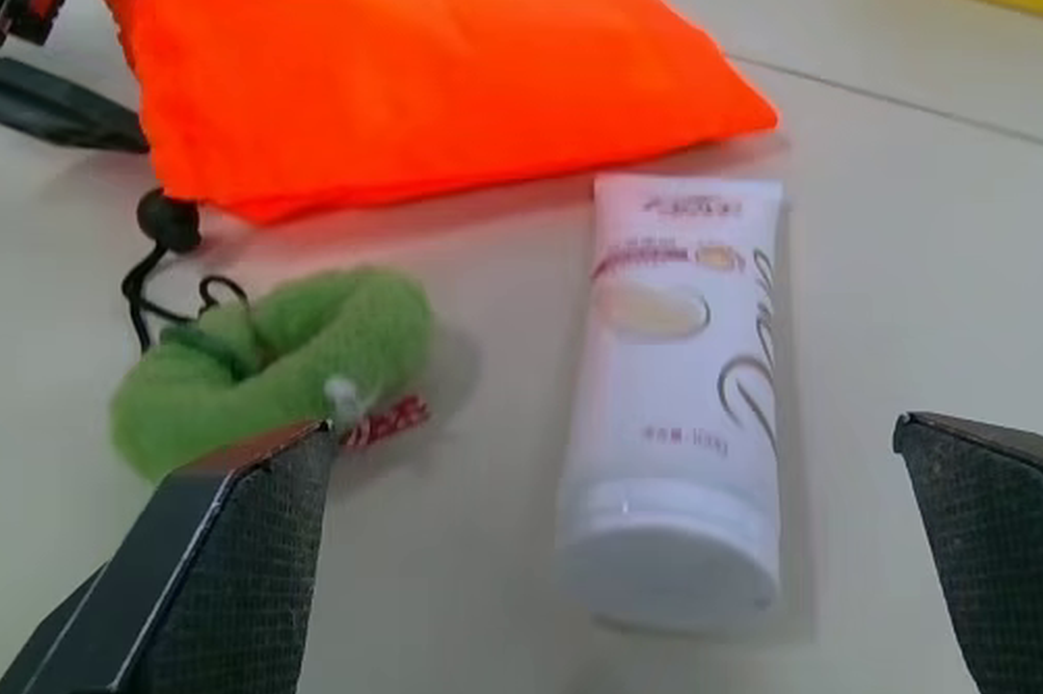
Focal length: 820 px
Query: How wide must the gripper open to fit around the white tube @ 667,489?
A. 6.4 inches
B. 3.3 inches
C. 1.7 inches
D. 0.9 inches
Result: C. 1.7 inches
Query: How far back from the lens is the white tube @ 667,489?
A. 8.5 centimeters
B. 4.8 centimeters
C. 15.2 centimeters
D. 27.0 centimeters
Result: C. 15.2 centimeters
